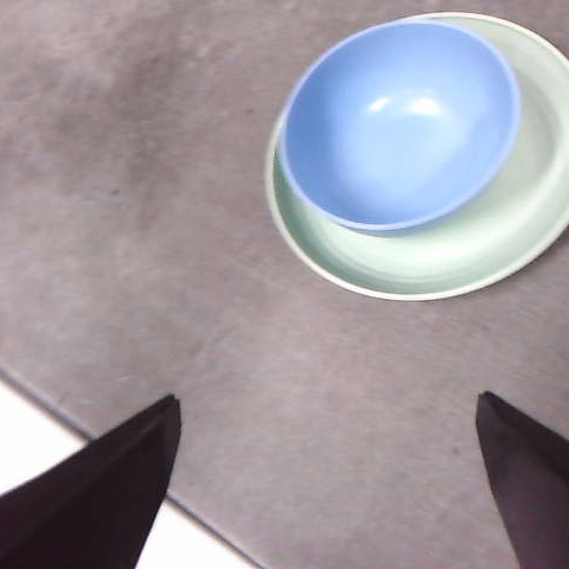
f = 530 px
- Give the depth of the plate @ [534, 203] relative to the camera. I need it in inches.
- The depth is 12.9 inches.
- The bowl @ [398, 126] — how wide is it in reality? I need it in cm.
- Around 13.7 centimetres, I'd say.
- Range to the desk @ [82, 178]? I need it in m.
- 0.433 metres from the camera.
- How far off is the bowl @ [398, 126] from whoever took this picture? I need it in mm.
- Roughly 377 millimetres from the viewpoint.
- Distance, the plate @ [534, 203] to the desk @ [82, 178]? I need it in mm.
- Roughly 342 millimetres in a straight line.
